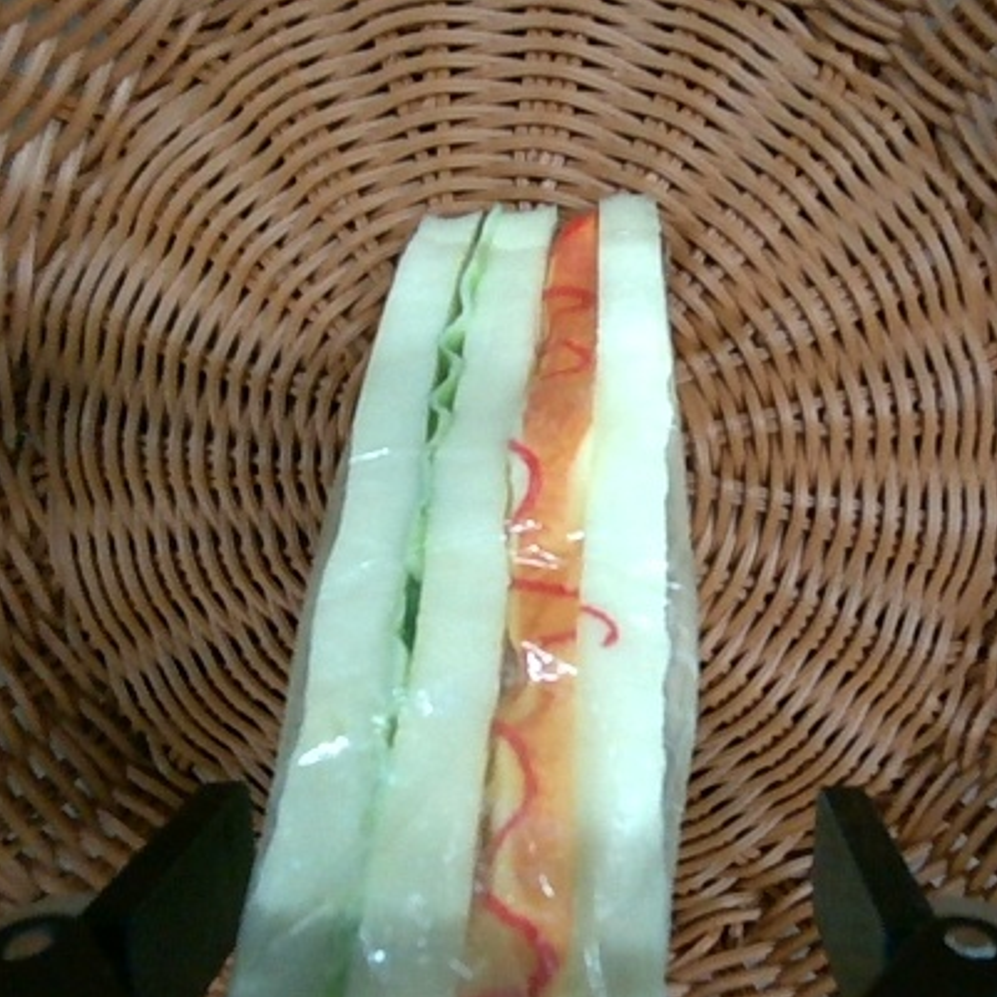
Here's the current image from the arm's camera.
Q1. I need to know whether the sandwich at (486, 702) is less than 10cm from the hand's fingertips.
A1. yes

